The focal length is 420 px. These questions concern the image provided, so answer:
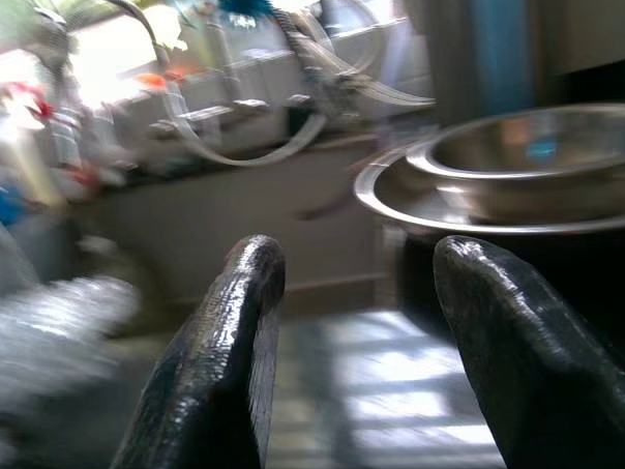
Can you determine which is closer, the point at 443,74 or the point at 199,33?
the point at 443,74

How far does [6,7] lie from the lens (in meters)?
0.656

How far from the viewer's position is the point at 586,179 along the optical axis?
0.167m

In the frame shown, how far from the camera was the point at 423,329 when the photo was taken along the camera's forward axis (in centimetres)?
17.3

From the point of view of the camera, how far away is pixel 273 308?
0.284 ft

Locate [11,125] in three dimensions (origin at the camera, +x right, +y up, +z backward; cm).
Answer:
(-50.1, 18.1, -67.6)

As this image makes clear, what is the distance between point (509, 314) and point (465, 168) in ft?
0.665

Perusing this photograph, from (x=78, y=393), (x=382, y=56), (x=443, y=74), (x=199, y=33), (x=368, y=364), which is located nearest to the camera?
(x=368, y=364)

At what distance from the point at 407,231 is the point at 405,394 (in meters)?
0.090

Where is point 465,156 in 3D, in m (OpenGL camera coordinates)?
(0.096, 0.049, -0.254)

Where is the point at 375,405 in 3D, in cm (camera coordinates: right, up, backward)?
(2.2, -6.1, -14.6)

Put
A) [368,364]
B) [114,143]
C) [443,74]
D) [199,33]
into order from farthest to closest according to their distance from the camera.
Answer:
[114,143]
[199,33]
[443,74]
[368,364]

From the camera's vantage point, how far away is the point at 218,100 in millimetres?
651

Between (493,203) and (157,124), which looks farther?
(157,124)

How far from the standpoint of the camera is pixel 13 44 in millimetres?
681

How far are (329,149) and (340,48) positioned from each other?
5.93 inches

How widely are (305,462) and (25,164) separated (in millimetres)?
776

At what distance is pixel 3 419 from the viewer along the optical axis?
0.180m

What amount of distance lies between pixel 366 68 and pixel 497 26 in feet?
0.553

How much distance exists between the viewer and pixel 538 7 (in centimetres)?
30.4

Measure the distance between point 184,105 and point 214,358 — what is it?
66.5 centimetres

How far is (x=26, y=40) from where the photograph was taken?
26.59 inches

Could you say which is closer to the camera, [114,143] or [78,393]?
[78,393]
